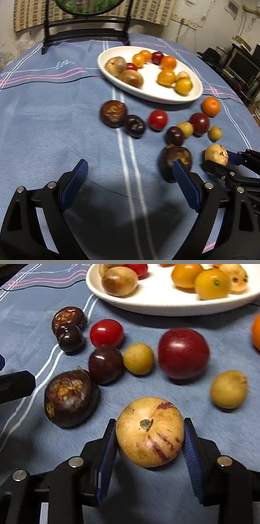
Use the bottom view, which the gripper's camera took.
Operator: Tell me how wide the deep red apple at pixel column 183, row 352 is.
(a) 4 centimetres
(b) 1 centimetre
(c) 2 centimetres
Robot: (a)
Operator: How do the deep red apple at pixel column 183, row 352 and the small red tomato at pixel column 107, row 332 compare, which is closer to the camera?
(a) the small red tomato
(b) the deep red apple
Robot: (b)
